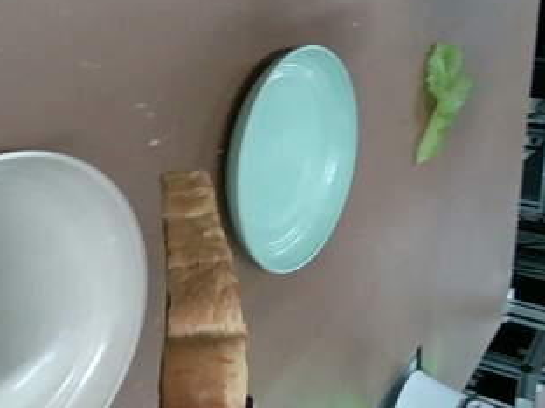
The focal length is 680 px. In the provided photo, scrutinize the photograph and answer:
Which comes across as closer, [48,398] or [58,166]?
[58,166]

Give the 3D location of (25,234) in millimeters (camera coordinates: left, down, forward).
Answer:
(138, 17, 373)

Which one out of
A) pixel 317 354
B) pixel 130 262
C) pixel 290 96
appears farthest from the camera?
pixel 317 354

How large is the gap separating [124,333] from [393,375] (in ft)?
2.134

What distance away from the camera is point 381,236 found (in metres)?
0.863

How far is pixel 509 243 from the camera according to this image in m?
1.543

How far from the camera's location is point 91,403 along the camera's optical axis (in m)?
0.427

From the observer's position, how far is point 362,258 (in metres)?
0.819

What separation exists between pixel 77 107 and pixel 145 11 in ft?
0.271

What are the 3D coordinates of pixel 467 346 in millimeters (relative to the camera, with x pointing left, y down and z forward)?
(-383, 280, 1359)

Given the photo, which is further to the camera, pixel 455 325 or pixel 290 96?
pixel 455 325

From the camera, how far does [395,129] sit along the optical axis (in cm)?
83.8

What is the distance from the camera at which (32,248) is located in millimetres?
380

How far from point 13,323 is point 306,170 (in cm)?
33.5

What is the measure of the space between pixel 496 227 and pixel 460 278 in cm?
23.4

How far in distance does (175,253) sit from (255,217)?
1.301ft

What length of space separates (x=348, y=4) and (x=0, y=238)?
1.443ft

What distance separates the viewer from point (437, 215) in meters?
1.044

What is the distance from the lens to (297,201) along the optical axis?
2.101ft

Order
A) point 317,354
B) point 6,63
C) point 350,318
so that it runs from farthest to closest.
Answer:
point 350,318
point 317,354
point 6,63

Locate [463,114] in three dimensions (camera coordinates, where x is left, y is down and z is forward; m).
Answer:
(-0.299, -0.141, 1.066)

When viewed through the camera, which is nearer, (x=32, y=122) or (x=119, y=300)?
(x=32, y=122)

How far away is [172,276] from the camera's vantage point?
17.1 cm
